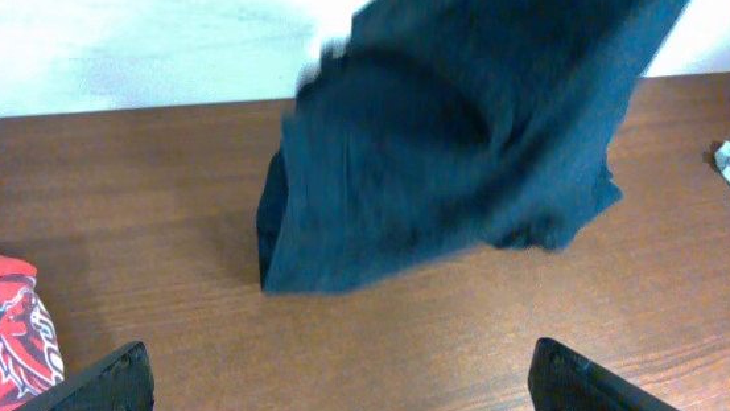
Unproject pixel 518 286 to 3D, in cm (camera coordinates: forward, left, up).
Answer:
(47.7, -16.7, -8.9)

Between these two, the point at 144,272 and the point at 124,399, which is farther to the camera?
the point at 144,272

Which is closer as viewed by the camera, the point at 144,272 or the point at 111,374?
the point at 111,374

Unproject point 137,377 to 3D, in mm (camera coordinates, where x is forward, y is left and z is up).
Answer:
(86, 48, -36)

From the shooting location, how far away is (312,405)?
1.195ft

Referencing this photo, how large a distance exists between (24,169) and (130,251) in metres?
0.14

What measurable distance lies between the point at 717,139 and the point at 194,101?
0.80 meters

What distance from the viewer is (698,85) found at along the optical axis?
0.78 meters

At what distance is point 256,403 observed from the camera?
0.35 meters

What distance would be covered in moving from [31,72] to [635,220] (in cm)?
71.4

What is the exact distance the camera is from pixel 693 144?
687mm

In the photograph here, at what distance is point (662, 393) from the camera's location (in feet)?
1.49

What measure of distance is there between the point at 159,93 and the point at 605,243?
55.7cm

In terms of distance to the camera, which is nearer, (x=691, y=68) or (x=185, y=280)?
(x=185, y=280)

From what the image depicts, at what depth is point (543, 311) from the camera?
1.538ft

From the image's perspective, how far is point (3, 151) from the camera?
0.41 meters

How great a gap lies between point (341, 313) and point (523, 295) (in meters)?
0.20

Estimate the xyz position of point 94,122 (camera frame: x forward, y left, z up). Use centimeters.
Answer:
(45.2, 29.5, 9.1)

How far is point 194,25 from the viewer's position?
1.352ft

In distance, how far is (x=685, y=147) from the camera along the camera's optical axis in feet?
2.22

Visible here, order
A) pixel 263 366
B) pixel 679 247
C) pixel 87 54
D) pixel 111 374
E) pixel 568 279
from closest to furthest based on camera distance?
1. pixel 111 374
2. pixel 263 366
3. pixel 87 54
4. pixel 568 279
5. pixel 679 247

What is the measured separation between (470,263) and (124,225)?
1.179 feet

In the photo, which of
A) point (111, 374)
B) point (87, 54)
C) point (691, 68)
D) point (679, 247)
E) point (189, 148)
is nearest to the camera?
point (111, 374)
